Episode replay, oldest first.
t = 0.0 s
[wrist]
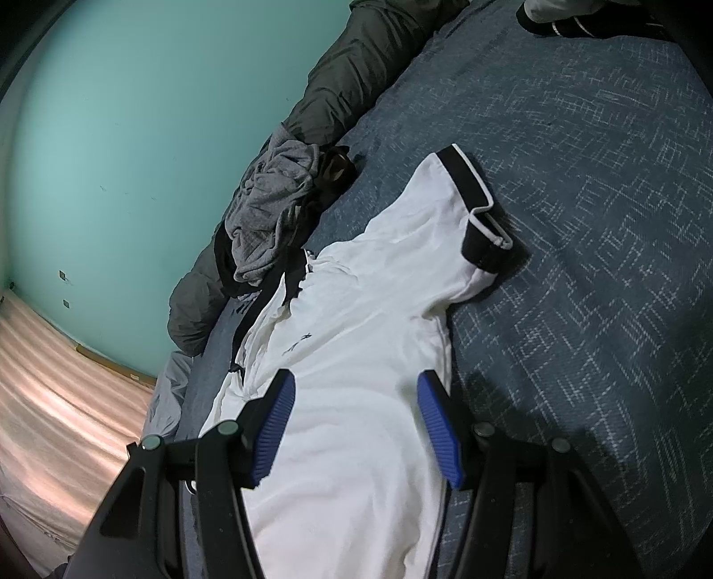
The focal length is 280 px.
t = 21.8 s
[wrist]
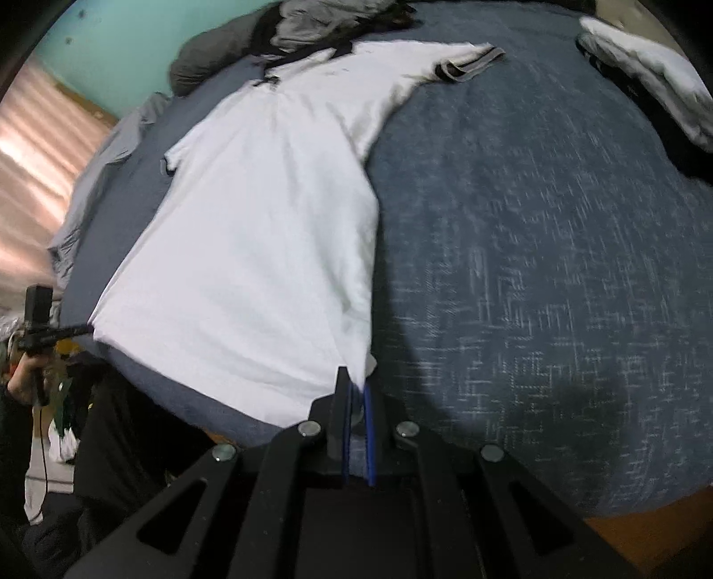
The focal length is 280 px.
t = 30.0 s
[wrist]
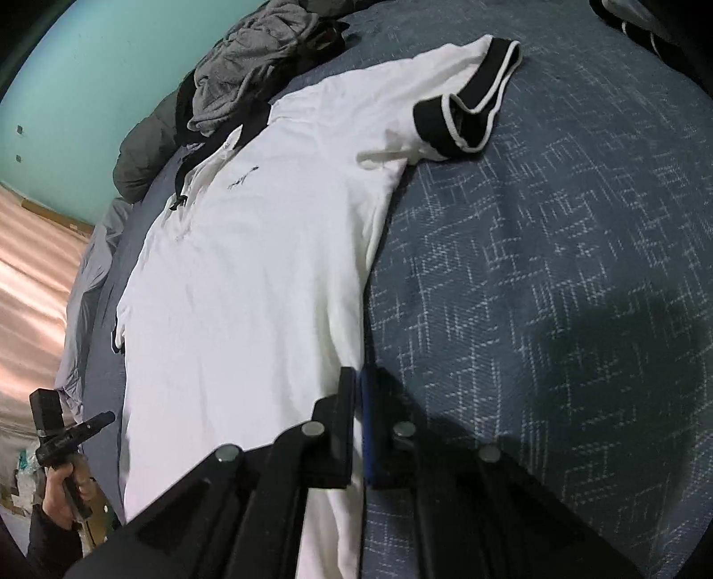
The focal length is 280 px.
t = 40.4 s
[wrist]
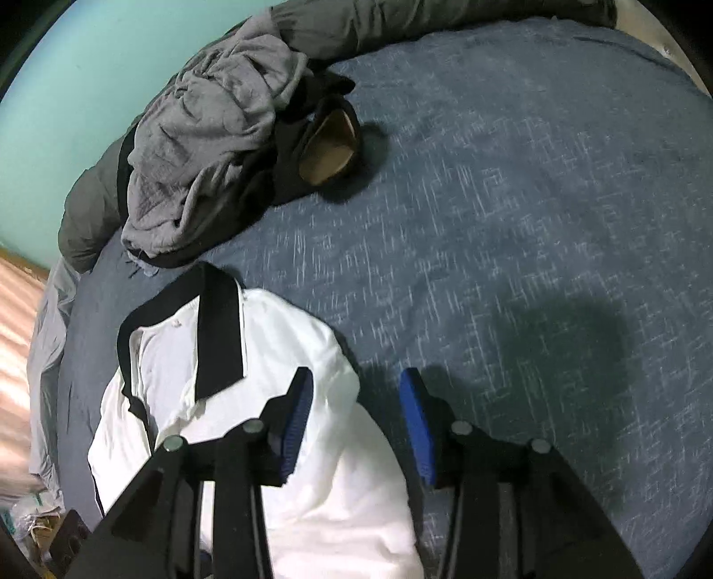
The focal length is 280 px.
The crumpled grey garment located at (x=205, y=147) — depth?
about 0.247 m
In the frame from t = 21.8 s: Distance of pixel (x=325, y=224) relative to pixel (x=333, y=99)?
about 0.249 m
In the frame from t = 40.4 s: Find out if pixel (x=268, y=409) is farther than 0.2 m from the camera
no
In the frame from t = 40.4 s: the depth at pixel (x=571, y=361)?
about 0.104 m
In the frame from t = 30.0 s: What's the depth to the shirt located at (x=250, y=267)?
about 0.170 m
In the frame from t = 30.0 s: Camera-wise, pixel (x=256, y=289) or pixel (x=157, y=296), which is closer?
pixel (x=256, y=289)
